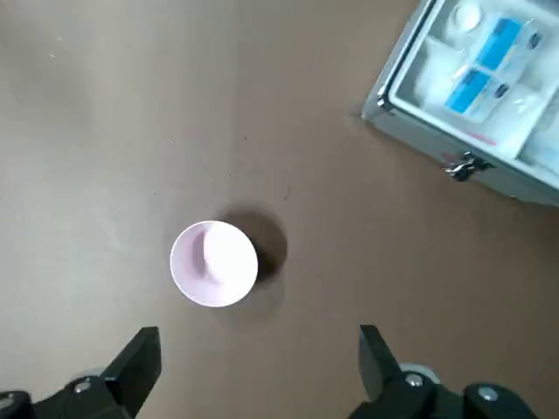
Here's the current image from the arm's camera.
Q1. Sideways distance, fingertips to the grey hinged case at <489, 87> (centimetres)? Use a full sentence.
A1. The arm's lateral step to align the jaws with the grey hinged case at <489, 87> is 22.2 centimeters to the right.

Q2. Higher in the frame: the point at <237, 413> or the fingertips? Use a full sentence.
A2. The fingertips are higher in the frame.

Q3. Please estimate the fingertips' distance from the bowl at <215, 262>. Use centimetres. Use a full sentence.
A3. The gap from the gripper tips to the bowl at <215, 262> is around 35.2 centimeters.

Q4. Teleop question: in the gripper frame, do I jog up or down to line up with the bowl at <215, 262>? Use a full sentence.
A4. In the gripper frame, the vertical direction toward the bowl at <215, 262> is down.

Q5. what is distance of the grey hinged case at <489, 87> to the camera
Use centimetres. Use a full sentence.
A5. The depth of the grey hinged case at <489, 87> is 34.4 centimeters.

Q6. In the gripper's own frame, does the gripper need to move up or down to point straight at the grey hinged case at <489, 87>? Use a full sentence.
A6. In gripper coordinates, the vertical direction toward the grey hinged case at <489, 87> is up.

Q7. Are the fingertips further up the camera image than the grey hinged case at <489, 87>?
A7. No.

